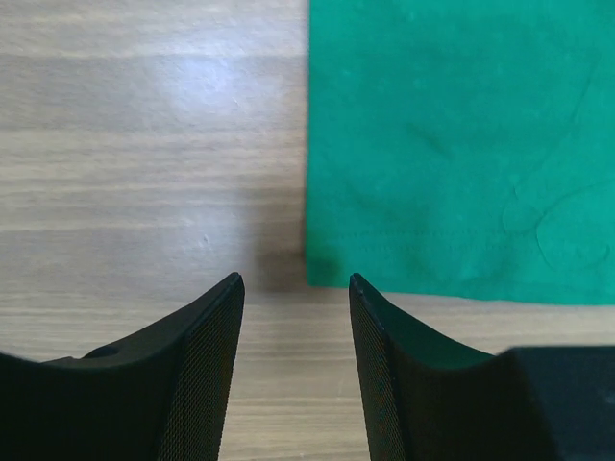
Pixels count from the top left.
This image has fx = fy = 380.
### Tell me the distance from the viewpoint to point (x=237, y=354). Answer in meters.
About 0.18 meters.

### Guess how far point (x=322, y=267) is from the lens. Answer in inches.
6 inches.

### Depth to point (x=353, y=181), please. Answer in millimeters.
Roughly 151 millimeters from the viewpoint.

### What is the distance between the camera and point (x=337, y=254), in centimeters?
The camera is 16 centimeters from point (x=337, y=254).

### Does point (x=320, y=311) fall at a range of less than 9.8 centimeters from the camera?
No.

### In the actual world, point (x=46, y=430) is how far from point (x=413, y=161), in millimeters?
It's about 136 millimeters.

